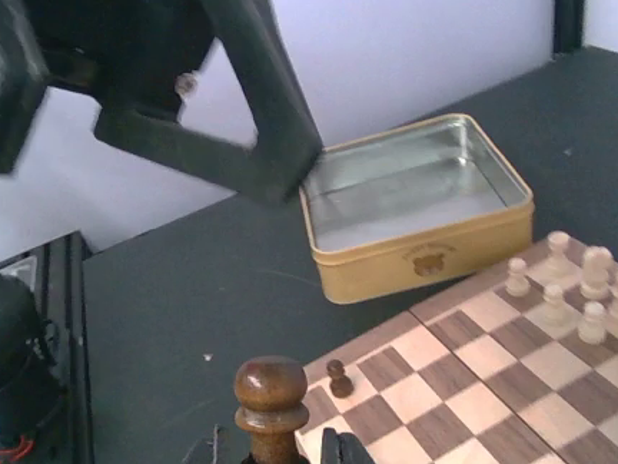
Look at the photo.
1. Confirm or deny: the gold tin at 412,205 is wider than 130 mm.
Yes
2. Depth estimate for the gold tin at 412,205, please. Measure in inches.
22.5
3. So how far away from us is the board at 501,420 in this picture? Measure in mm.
335
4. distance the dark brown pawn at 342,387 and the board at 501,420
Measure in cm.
10.1
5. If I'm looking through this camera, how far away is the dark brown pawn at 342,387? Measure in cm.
38.1
